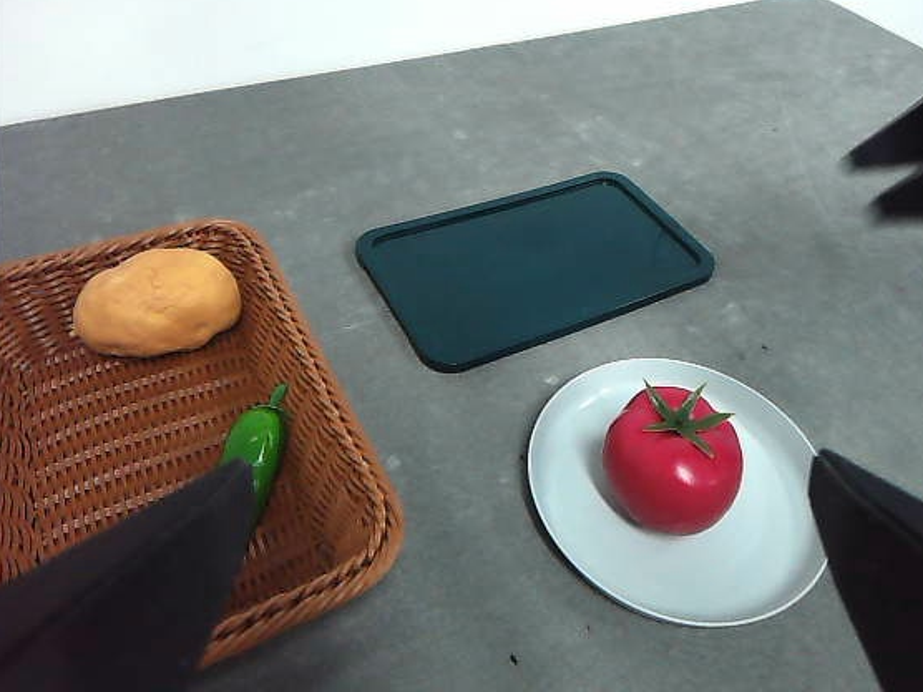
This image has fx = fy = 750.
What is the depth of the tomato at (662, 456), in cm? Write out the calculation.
Physical span ≈ 7.8 cm
Opposite edges: (610, 424), (732, 499)
Span in pixels = √((732 - 610)² + (499 - 424)²) = 143 px
Distance = focal length × physical span / span in pixels = 750 × 7.8 / 143 = 40.9 cm
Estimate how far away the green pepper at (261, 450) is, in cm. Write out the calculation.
Physical span ≈ 3.2 cm
Opposite edges: (225, 440), (283, 456)
Span in pixels = √((283 - 225)² + (456 - 440)²) = 60 px
Distance = focal length × physical span / span in pixels = 750 × 3.2 / 60 = 40.0 cm
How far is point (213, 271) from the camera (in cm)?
47.8
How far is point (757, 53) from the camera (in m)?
0.968
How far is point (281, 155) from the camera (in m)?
0.697
